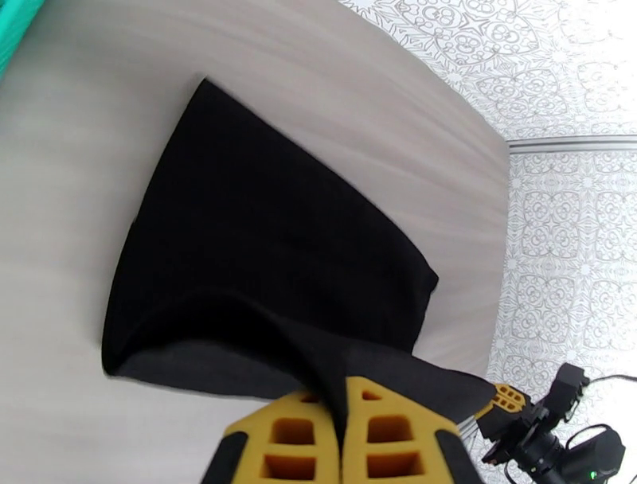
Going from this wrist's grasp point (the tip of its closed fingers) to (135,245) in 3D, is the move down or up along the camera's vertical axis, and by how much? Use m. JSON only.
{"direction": "up", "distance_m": 0.042}

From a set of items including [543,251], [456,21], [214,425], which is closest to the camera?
[214,425]

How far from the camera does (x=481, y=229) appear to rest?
0.64 metres

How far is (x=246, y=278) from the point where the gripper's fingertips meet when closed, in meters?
0.21

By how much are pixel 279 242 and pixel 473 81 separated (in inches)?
17.52

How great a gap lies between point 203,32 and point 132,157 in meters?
0.13

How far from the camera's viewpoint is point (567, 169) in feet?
2.22

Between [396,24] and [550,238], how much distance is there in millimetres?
646

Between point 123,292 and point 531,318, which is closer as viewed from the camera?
point 123,292

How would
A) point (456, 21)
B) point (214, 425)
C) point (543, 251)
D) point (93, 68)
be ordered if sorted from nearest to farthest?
point (93, 68) → point (214, 425) → point (456, 21) → point (543, 251)

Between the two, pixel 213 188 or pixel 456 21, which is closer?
pixel 213 188

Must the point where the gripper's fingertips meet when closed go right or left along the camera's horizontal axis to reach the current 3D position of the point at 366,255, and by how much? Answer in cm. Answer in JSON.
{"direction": "right", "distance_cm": 4.2}

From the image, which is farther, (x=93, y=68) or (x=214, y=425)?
(x=214, y=425)

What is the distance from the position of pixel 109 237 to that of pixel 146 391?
0.13m

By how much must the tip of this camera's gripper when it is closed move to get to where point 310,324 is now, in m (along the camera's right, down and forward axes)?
(-0.022, 0.042, 0.247)

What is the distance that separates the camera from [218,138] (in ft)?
0.86

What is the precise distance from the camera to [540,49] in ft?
1.17

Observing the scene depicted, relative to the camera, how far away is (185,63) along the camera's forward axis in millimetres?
236

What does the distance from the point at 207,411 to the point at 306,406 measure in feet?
0.81

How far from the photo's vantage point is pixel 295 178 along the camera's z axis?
319 mm

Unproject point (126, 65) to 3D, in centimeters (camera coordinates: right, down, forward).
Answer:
(-16.2, -13.6, 20.0)

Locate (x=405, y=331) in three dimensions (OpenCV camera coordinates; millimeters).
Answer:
(109, 135, 456)

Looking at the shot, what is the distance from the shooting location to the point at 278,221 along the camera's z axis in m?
0.31

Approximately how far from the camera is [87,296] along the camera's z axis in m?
0.19

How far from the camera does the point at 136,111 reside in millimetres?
213

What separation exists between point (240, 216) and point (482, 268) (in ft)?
1.82

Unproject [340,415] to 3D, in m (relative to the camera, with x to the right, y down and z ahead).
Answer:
(0.003, 0.040, 0.068)
